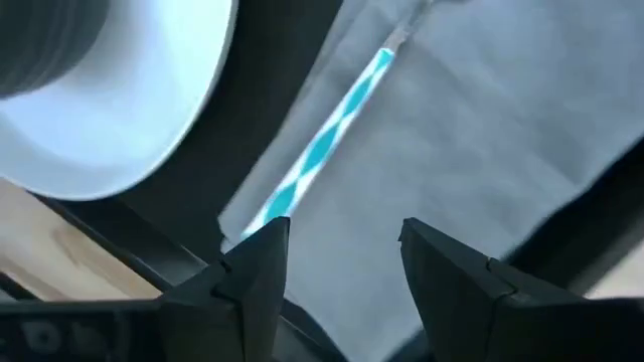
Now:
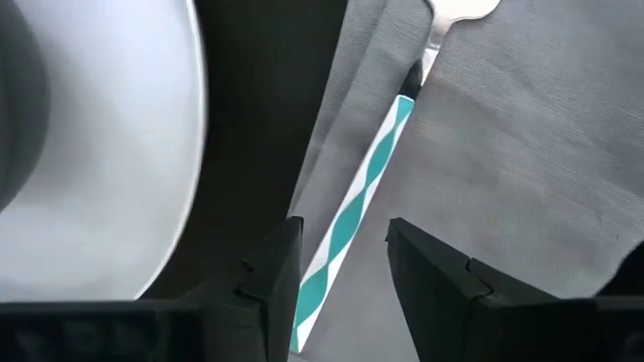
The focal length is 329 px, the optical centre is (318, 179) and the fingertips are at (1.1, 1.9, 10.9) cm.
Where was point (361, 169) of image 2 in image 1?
[340, 105]
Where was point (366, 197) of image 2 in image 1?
[338, 130]
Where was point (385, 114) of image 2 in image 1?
[369, 61]
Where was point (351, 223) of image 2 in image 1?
[323, 149]
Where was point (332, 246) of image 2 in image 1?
[303, 167]
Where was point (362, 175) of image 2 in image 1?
[340, 111]
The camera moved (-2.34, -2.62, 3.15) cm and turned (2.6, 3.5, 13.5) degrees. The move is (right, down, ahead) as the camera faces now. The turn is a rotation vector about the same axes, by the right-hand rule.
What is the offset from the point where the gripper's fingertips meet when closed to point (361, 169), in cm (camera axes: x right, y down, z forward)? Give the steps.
Match in image 1: (340, 105)
Lens distortion: small
Corrected for the turn = (340, 105) rotated by (-2.6, -3.5, -13.5) degrees = (304, 120)
Shift in x = 304 - 361 = -57 px
Pixels from centre = 304 - 318 = -14 px
Depth = (focal length × move right - pixels from centre × move ahead) / shift = (329 × (-2.34) - (-14) × 3.15) / (-57) = (-769.86 - (-44.1)) / (-57) = -725.76 / (-57) = 12.7 cm
Right of the camera = (x - centre x) × depth / focal length = (361 - 318) × 12.7 / 329 = 1.7 cm
Down from the camera = (y - centre y) × depth / focal length = (169 - 179) × 12.7 / 329 = -0.4 cm
From the fingertips = (right, down, depth) - fingertips = (1.7, -0.4, 12.7) - (1.1, 1.9, 10.9) = (0.6, -2.3, 1.8) cm
Between the fingers? no
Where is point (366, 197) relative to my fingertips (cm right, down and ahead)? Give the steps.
Match in image 1: (338, 130)
Lens distortion: small
Corrected for the turn = (338, 130) rotated by (-2.6, -3.5, -13.5) degrees = (308, 144)
Shift in x = 308 - 366 = -58 px
Pixels from centre = 308 - 318 = -10 px
Depth = (focal length × move right - pixels from centre × move ahead) / shift = (329 × (-2.34) - (-10) × 3.15) / (-58) = (-769.86 - (-31.5)) / (-58) = -738.36 / (-58) = 12.7 cm
Right of the camera = (x - centre x) × depth / focal length = (366 - 318) × 12.7 / 329 = 1.9 cm
Down from the camera = (y - centre y) × depth / focal length = (197 - 179) × 12.7 / 329 = 0.7 cm
From the fingertips = (right, down, depth) - fingertips = (1.9, 0.7, 12.7) - (1.1, 1.9, 10.9) = (0.8, -1.2, 1.8) cm
Between the fingers? no
